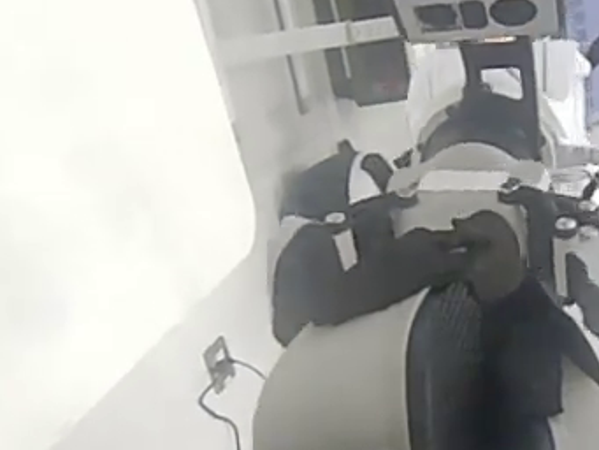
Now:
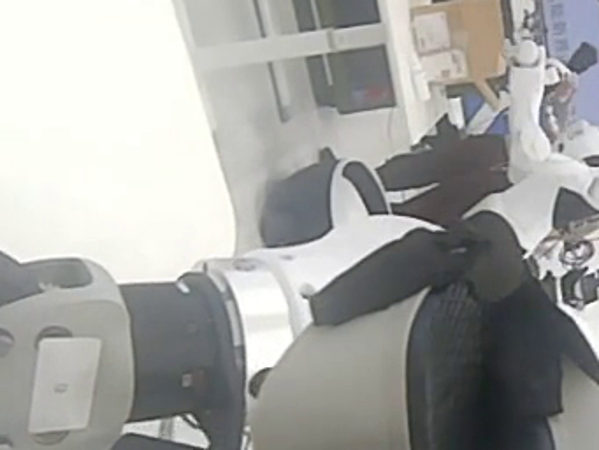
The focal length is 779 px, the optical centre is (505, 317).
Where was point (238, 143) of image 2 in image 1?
[257, 136]
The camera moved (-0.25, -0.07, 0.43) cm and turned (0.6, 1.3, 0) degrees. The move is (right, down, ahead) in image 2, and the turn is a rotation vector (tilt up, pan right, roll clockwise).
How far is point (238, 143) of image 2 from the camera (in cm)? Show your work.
In image 1: (257, 136)
Lens distortion: small
Without the rotation = (257, 136) rotated by (-0.6, -1.3, 0) degrees = (238, 143)
Parallax in x = 238 − 238 = 0 px, too small to triangulate
Estimated depth ≈ 243.4 cm
